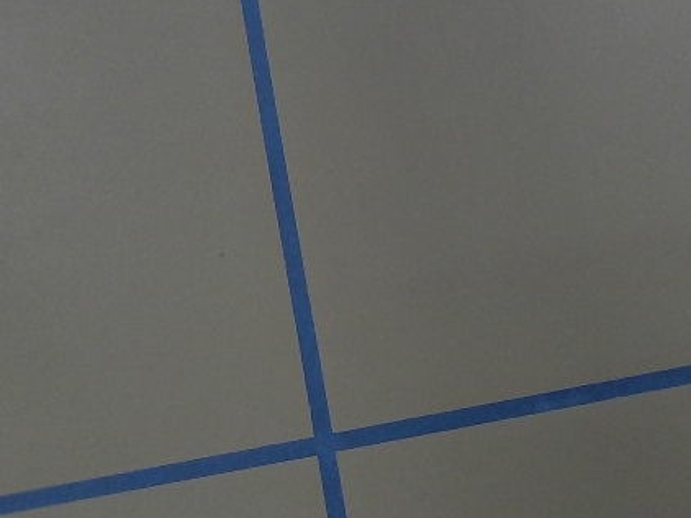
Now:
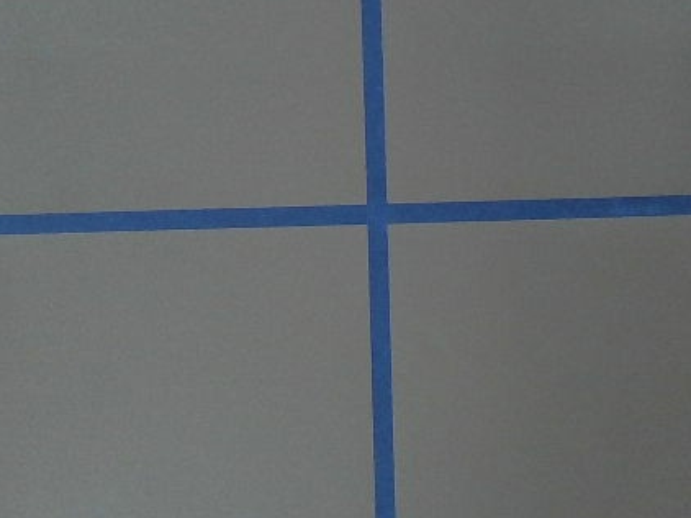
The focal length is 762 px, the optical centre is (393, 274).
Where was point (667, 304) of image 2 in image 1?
[605, 486]
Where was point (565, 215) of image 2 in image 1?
[497, 418]
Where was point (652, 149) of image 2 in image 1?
[563, 346]
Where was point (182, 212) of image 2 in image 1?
[143, 471]
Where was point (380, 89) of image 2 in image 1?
[311, 329]
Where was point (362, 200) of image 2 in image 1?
[309, 434]
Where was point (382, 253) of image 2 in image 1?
[334, 480]
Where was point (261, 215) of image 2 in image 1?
[217, 462]
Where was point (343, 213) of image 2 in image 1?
[292, 449]
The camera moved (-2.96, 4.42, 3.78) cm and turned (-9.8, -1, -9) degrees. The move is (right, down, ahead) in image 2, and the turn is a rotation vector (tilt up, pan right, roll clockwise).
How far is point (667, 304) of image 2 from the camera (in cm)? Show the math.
Match in image 1: (605, 486)
Lens distortion: small
Without the rotation = (605, 486) rotated by (9.8, 1, 9) degrees = (587, 382)
Shift in x = 587 - 667 = -80 px
Pixels from centre = 587 - 393 = 194 px
Depth = (focal length * move right - pixels from centre * move ahead) / shift = (762 * (-2.96) - 194 * 3.78) / (-80) = (-2255.52 - 733.32) / (-80) = -2988.84 / (-80) = 37.4 cm
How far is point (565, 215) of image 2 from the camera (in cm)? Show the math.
Match in image 1: (497, 418)
Lens distortion: small
Without the rotation = (497, 418) rotated by (9.8, 1, 9) degrees = (495, 302)
Shift in y = 302 - 215 = 87 px
Pixels from centre = 302 - 274 = 28 px
Depth = (focal length * move down - pixels from centre * move ahead) / shift = (762 * 4.42 - 28 * 3.78) / 87 = (3368.04 - 105.84) / 87 = 3262.2 / 87 = 37.5 cm
